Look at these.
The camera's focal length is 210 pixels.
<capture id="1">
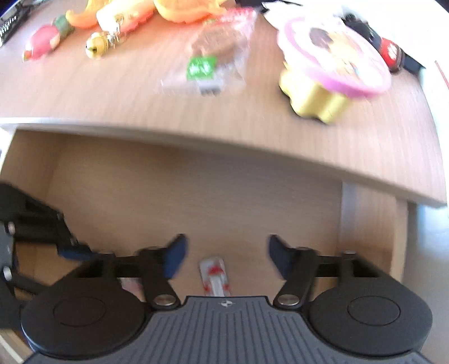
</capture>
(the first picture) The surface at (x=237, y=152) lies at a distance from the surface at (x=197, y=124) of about 4.7cm.
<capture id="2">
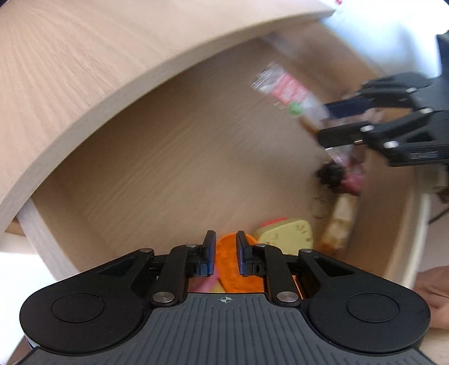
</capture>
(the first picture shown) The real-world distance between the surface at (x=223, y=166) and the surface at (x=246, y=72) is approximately 15.9cm.
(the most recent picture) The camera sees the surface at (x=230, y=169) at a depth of 26.0cm.
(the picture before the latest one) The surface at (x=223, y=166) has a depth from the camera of 33.3cm.
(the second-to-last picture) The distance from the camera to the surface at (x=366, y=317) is 4.2cm.
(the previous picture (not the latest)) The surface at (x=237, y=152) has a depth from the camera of 19.7cm.
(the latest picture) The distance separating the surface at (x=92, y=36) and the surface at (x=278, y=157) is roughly 26.1cm.
